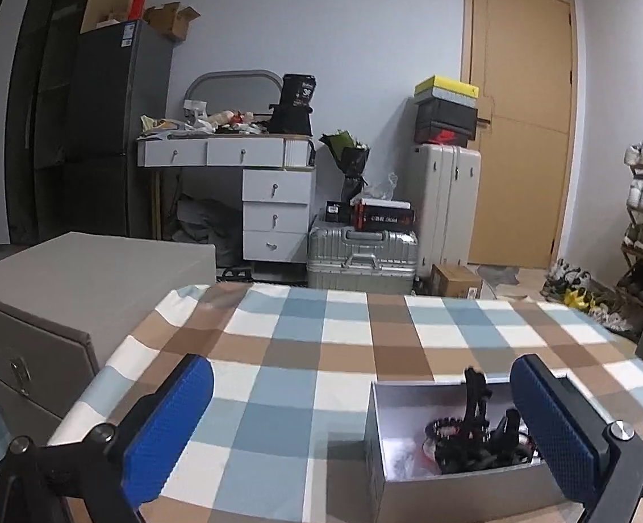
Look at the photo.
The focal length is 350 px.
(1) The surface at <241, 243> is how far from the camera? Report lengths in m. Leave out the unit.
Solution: 1.89
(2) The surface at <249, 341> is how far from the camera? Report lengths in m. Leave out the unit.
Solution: 0.42
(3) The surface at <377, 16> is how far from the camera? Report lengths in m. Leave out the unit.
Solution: 1.76
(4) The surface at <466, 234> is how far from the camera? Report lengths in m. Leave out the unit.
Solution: 1.65
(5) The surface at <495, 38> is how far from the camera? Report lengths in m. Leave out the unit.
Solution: 1.74
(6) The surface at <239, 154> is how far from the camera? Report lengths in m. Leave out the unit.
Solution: 1.61
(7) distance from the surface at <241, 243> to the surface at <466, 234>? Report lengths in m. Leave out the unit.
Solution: 1.19
